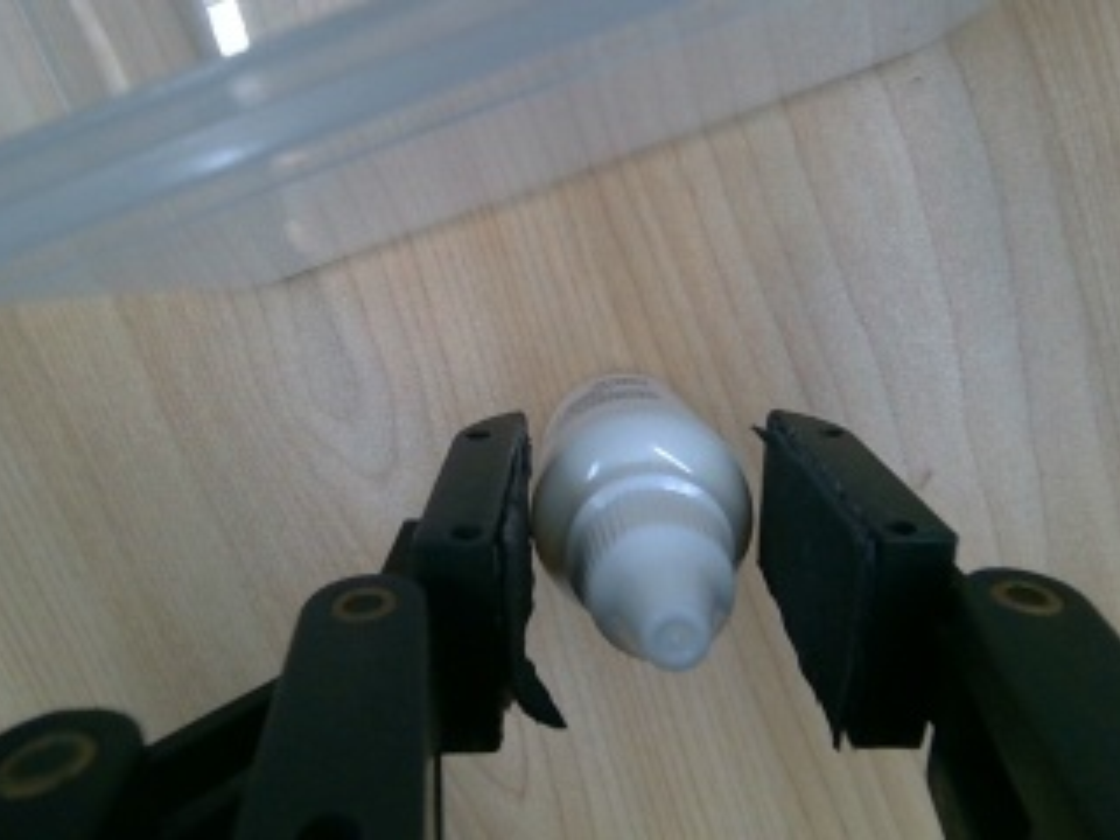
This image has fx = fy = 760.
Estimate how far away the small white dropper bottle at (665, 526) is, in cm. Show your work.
Physical size ≈ 2.5 cm
Edge pixels: (537, 494), (748, 547)
Size in pixels = √((748 − 537)² + (547 − 494)²) = 218 px
Depth = focal length × physical size ÷ size in pixels = 760 × 2.5 ÷ 218 = 8.7 cm
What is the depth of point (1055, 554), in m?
0.156
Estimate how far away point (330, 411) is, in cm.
15.0
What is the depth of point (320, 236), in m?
0.143
